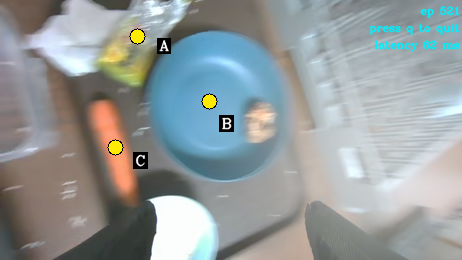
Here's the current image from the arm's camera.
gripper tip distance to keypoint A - 11.4 in
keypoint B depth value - 13.8 in
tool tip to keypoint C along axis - 6.7 in
